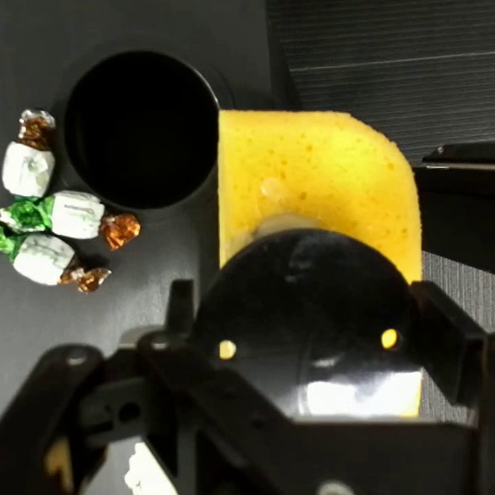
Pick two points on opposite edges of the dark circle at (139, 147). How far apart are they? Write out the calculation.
Physical size ≈ 7.2 cm
Opposite edges: (138, 208), (143, 52)
Size in pixels = sqrt((143 - 138)^2 + (208 - 52)^2) = 156 px
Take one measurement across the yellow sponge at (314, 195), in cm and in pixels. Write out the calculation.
Physical size ≈ 6.6 cm
Opposite edges: (218, 194), (416, 198)
Size in pixels = sqrt((416 - 218)^2 + (198 - 194)^2) = 198 px
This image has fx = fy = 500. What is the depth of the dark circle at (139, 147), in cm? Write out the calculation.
Distance = focal length * physical size / size in pixels = 500 * 7.2 / 156 = 23.1 cm
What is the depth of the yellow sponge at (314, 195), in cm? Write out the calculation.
Distance = focal length * physical size / size in pixels = 500 * 6.6 / 198 = 16.7 cm
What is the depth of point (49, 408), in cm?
9.5
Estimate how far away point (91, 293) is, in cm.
24.8
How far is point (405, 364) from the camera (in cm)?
14.6
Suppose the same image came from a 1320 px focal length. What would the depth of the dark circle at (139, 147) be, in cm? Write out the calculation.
Distance = focal length * physical size / size in pixels = 1320 * 7.2 / 156 = 60.9 cm
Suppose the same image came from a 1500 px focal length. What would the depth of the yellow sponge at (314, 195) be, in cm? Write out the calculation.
Distance = focal length * physical size / size in pixels = 1500 * 6.6 / 198 = 50.0 cm
